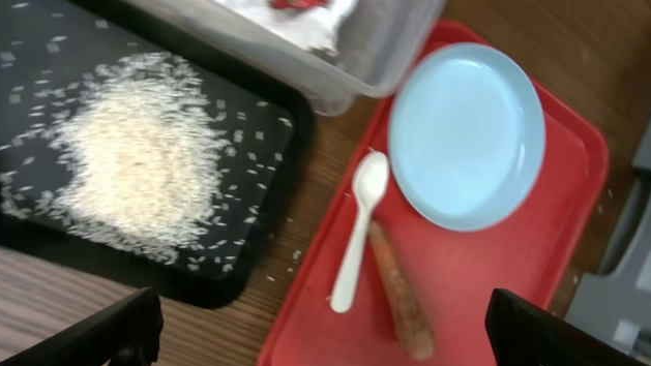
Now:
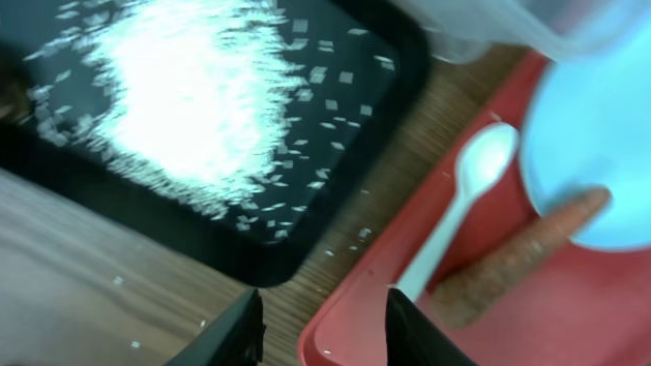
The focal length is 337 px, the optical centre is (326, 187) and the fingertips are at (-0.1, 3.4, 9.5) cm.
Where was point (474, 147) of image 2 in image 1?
[361, 171]
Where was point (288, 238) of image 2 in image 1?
[233, 270]
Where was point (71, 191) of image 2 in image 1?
[36, 250]
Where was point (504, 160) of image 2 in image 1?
[385, 177]
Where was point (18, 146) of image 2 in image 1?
out of view
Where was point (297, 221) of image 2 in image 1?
[239, 254]
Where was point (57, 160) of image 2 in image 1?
[22, 230]
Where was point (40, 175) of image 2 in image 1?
[10, 240]
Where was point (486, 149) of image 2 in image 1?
[370, 171]
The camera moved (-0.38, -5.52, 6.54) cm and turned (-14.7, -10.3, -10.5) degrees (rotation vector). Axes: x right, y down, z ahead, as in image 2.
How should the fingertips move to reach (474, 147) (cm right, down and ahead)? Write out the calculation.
Same point in image 1: (361, 171)
Lens distortion: small
With the camera's turn undone = (361, 171) rotated by (14.7, 10.3, 10.5) degrees = (438, 92)
Disparity in y = 92 - 147 = -55 px
Pixels from centre = 92 - 187 = -95 px
Depth = (focal length * move down - pixels from centre * move ahead) / disparity = (337 * (-5.52) - (-95) * 6.54) / (-55) = (-1860.24 - (-621.3)) / (-55) = -1238.94 / (-55) = 22.5 cm
Right of the camera = (x - centre x) * depth / focal length = (474 - 326) * 22.5 / 337 = 9.9 cm
Down from the camera = (y - centre y) * depth / focal length = (147 - 187) * 22.5 / 337 = -2.7 cm
Offset = (right, down, depth) - fingertips = (9.9, -2.7, 22.5) - (-0.1, 3.4, 9.5) = (10.0, -6.1, 13.0) cm
Between the fingers? no
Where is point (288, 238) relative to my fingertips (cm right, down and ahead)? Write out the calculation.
Same point in image 1: (233, 270)
Lens distortion: small
With the camera's turn undone = (233, 270) rotated by (14.7, 10.3, 10.5) degrees = (292, 169)
Disparity in y = 169 - 238 = -69 px
Pixels from centre = 169 - 187 = -18 px
Depth = (focal length * move down - pixels from centre * move ahead) / disparity = (337 * (-5.52) - (-18) * 6.54) / (-69) = (-1860.24 - (-117.72)) / (-69) = -1742.52 / (-69) = 25.3 cm
Right of the camera = (x - centre x) * depth / focal length = (288 - 326) * 25.3 / 337 = -2.9 cm
Down from the camera = (y - centre y) * depth / focal length = (238 - 187) * 25.3 / 337 = 3.8 cm
Offset = (right, down, depth) - fingertips = (-2.9, 3.8, 25.3) - (-0.1, 3.4, 9.5) = (-2.8, 0.4, 15.8) cm
Between the fingers? no
